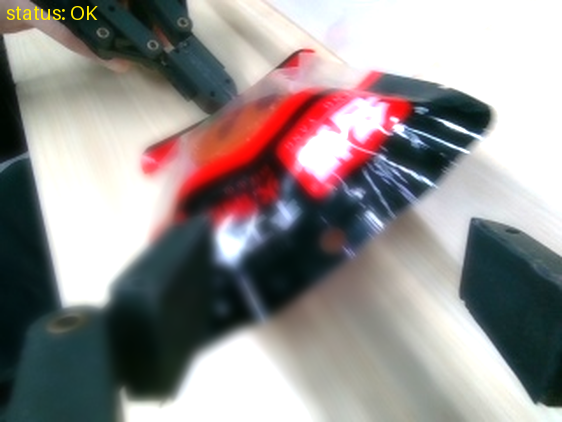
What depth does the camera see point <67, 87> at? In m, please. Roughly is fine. Approx. 0.31 meters.
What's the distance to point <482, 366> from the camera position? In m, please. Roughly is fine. Approx. 0.12 meters.
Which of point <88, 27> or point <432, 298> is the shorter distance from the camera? Point <432, 298>.
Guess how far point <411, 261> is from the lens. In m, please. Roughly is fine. Approx. 0.14 meters.
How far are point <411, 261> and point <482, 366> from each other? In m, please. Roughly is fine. Approx. 0.04 meters.
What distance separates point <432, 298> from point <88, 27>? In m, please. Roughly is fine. Approx. 0.20 meters.
